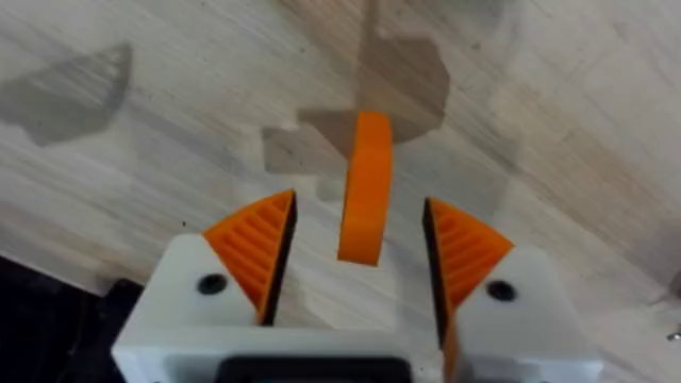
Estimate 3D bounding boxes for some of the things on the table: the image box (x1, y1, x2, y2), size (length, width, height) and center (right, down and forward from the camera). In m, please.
- orange rectangular block: [338, 112, 392, 266]; [0.041, 0.020, 0.088]; [0.014, -0.010, 0.208] m

